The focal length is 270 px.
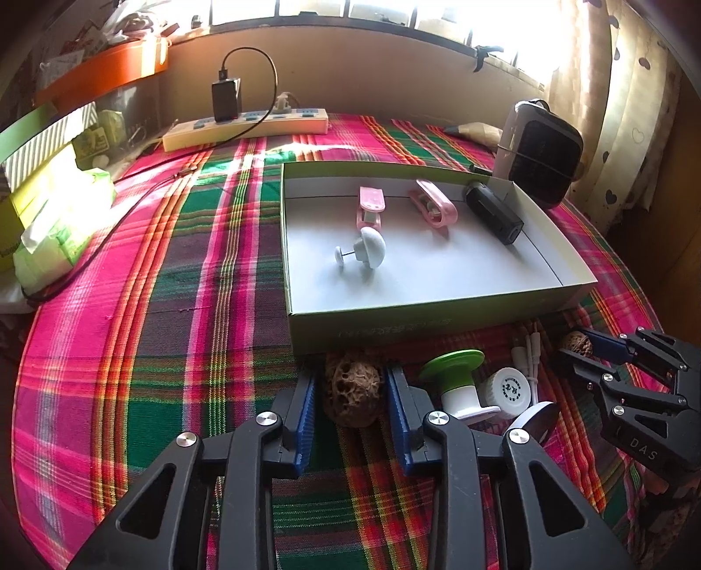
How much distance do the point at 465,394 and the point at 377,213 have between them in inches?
5.17

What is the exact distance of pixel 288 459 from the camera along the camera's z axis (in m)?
0.07

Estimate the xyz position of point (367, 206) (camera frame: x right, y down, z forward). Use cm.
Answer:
(1.1, -6.2, 17.6)

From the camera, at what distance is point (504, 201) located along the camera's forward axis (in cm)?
25.6

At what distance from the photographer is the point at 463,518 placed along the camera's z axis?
4.0cm

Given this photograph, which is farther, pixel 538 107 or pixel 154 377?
pixel 538 107

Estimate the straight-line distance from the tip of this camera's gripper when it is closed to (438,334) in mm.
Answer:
53

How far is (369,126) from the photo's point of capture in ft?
1.31

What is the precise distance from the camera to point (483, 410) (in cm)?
9.3

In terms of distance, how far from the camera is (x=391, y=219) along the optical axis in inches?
8.33

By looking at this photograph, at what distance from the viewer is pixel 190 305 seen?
14.4cm

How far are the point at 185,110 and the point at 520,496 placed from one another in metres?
0.68

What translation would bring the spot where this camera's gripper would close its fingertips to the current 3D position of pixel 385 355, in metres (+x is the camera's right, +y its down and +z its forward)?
(0.019, -0.005, 0.007)

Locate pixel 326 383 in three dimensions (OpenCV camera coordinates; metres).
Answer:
(-0.010, 0.038, 0.114)

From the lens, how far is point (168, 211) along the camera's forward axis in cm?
19.7

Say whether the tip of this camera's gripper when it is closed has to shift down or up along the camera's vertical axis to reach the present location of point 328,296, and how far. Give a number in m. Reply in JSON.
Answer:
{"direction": "up", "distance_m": 0.036}

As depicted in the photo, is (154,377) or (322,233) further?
(322,233)

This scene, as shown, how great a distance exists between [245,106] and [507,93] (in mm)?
614

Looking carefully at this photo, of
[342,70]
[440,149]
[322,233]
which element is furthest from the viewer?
[342,70]

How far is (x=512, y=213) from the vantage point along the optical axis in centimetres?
20.5

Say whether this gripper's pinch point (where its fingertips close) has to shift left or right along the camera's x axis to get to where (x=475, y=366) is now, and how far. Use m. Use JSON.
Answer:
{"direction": "right", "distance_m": 0.059}

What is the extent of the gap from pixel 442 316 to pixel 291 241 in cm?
11.2

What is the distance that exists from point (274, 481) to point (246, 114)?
457 mm

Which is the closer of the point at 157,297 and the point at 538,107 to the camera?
the point at 157,297

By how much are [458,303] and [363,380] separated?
0.06 metres

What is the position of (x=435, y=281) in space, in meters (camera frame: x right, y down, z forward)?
(0.057, -0.011, 0.176)

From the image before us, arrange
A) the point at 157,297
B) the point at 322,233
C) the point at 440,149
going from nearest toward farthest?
the point at 157,297
the point at 322,233
the point at 440,149
